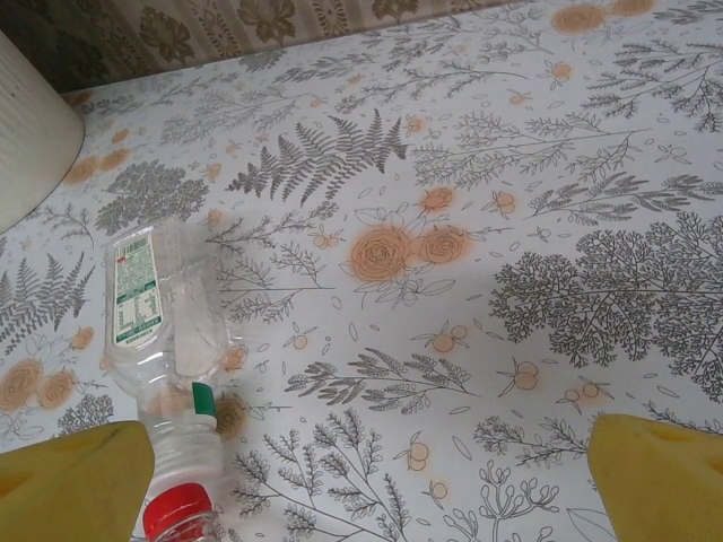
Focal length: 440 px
The spot at pixel 279,364 and the green-labelled bottle at 137,296 sit about 3.6 inches from each other.
The green-labelled bottle at 137,296 has a depth from the camera of 10.1 inches.
From the lens, the spot at pixel 539,425 is about 8.4 inches away.
Along the camera's viewing axis, the spot at pixel 572,36 is 13.9 inches out.
